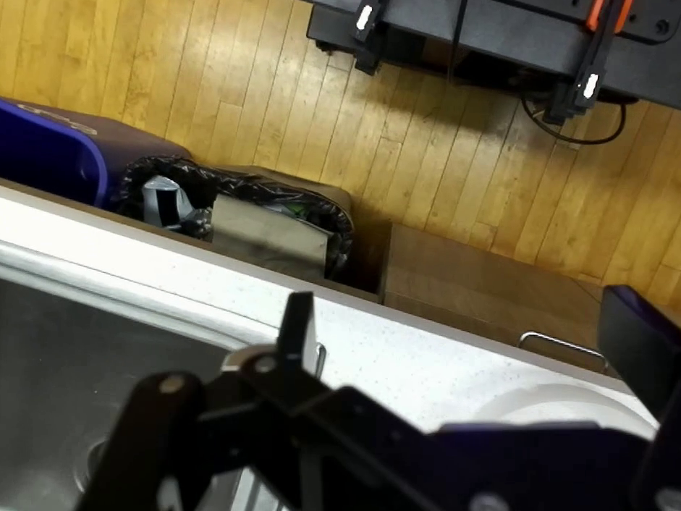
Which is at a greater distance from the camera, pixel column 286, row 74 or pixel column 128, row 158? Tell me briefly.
Probably pixel column 286, row 74.

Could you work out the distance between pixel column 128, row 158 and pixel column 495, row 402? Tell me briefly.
Just about 76 cm.

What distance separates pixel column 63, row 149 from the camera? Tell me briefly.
It's about 124 cm away.

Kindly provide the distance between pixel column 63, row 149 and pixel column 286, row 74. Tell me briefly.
I'd say 55 cm.

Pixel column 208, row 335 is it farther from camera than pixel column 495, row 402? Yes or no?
Yes.

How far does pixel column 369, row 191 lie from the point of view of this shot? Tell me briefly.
136 cm, roughly.

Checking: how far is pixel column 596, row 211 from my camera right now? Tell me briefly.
131 cm, roughly.

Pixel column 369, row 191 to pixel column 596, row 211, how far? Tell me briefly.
Best guess: 58 cm.

